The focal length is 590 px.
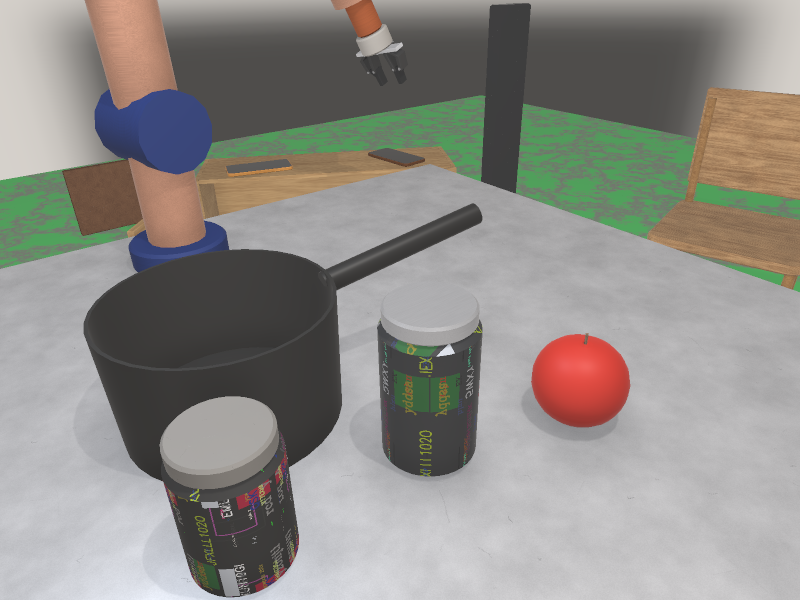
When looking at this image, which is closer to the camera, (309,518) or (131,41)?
(309,518)

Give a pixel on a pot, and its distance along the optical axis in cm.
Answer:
(234, 326), 61.1 cm

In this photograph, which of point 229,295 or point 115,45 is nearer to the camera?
point 229,295

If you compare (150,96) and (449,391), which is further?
(150,96)

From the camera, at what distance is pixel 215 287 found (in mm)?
587

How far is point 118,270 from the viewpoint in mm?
803

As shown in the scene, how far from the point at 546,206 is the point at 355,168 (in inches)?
25.23

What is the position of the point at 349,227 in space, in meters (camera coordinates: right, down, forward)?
(-0.079, -0.113, 0.921)

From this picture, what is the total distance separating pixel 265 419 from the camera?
0.362 m

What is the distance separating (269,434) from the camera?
0.351 m

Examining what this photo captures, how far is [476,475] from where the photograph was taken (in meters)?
0.468

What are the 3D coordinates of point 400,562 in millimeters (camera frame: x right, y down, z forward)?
(0, 178, 401)

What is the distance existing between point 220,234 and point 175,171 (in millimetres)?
117

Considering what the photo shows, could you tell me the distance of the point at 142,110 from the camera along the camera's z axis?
67.2 cm

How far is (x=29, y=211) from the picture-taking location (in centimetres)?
349.3

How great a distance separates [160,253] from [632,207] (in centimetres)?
311.0

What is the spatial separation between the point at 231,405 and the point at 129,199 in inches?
126.51

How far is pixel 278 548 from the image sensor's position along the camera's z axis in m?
0.375
